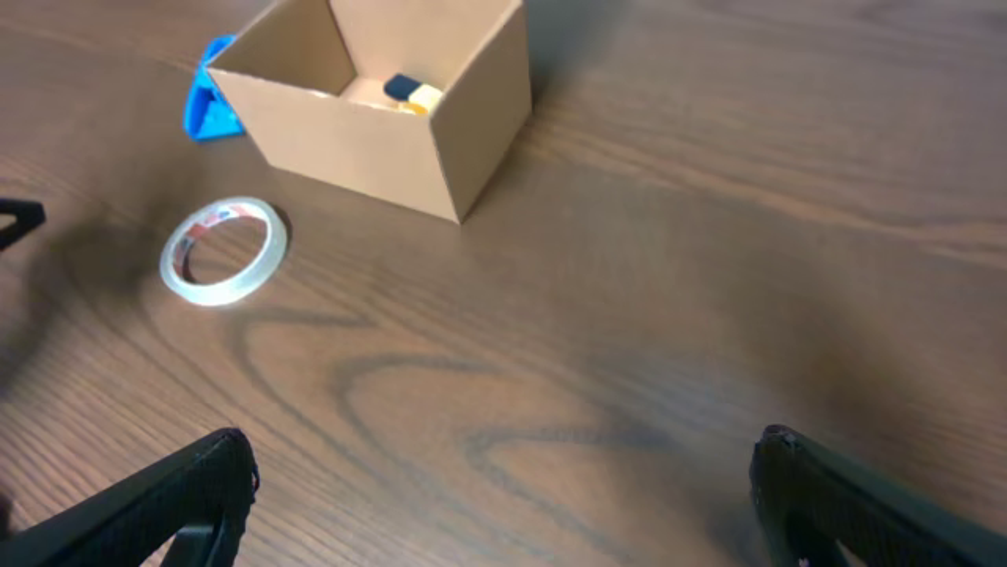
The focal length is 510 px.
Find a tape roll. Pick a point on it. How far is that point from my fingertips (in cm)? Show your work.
Where the fingertips would meet: at (497, 468), depth ~ 9.5 cm
Tape roll: at (239, 207), depth ~ 40.4 cm
Ahead = object depth - fingertip depth = 40.4 - 9.5 = 30.9 cm
Right of the fingertips ~ -20.5 cm
Down from the fingertips ~ -9.4 cm
Straight-line distance = sqrt(ahead**2 + right**2 + down**2) = sqrt(30.9**2 + (-20.5)**2 + (-9.4)**2) = 38.3 cm
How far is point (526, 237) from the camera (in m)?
0.366
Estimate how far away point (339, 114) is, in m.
0.329
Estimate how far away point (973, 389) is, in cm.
27.3
